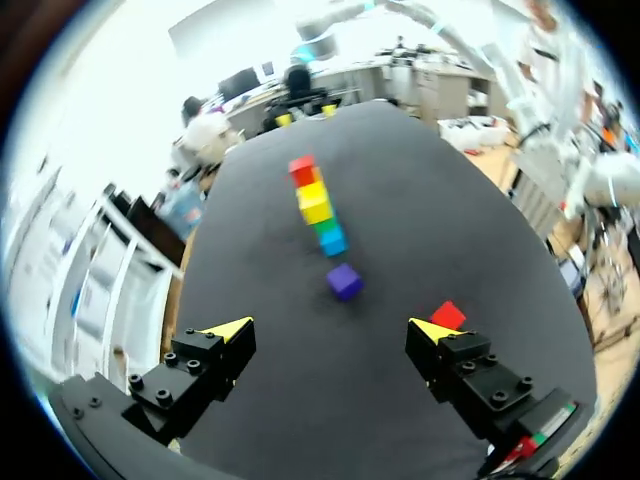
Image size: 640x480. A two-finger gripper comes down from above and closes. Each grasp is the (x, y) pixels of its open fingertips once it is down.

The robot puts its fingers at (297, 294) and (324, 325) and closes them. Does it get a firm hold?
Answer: No

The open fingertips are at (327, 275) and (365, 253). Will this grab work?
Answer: No

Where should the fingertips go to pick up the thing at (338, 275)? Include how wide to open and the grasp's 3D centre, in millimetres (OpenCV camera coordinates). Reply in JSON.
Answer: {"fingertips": [[328, 298], [360, 273]], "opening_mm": 55, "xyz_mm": [20, 54, 273]}

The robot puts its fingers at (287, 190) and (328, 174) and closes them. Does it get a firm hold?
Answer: Yes

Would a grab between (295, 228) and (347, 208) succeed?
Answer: Yes

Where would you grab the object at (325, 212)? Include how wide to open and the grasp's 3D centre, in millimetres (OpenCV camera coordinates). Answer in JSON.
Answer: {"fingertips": [[287, 196], [332, 179]], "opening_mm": 66, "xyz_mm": [-28, -79, 284]}

